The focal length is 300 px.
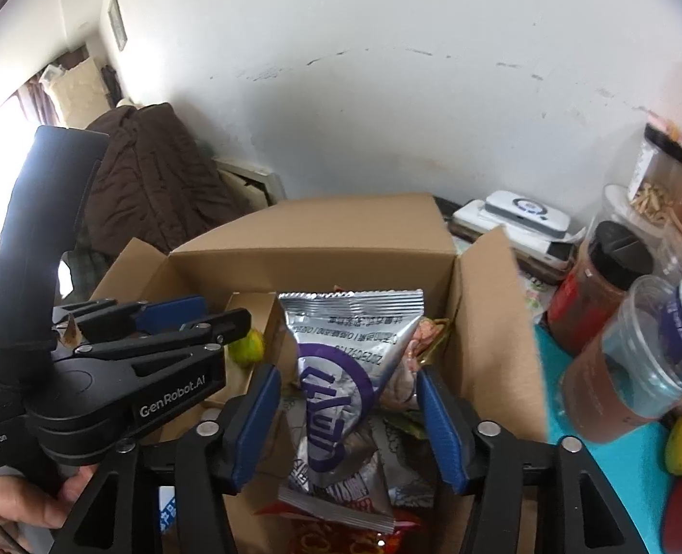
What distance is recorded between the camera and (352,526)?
0.362 feet

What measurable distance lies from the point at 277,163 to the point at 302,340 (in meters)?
0.645

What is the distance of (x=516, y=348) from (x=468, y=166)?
1.004ft

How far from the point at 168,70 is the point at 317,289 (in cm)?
116.1

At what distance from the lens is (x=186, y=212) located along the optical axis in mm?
639

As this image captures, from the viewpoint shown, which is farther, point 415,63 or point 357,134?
point 357,134

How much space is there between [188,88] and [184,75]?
5.5 cm

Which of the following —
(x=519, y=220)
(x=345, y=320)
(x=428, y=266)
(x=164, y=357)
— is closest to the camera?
(x=164, y=357)

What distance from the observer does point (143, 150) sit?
527mm

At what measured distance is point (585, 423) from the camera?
0.438ft

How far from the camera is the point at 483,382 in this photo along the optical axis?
11.0 cm

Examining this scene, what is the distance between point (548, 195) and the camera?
10.63 inches

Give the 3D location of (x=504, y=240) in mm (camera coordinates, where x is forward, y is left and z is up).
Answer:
(135, -83, 20)

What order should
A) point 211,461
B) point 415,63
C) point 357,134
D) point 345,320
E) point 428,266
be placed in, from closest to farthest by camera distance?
point 211,461, point 345,320, point 428,266, point 415,63, point 357,134

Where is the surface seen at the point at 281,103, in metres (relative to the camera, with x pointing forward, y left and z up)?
(0.512, 0.119, 0.346)

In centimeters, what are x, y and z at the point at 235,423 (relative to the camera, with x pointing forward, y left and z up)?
(7.5, 3.1, -4.2)

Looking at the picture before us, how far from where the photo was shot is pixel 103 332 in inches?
4.96

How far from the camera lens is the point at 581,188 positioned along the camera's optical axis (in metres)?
0.230

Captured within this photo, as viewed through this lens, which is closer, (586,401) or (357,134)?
(586,401)

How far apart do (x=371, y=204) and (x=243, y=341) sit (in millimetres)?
214

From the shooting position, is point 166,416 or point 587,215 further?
point 587,215

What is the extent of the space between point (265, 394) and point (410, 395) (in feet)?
0.268

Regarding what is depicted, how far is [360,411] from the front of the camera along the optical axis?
106 mm
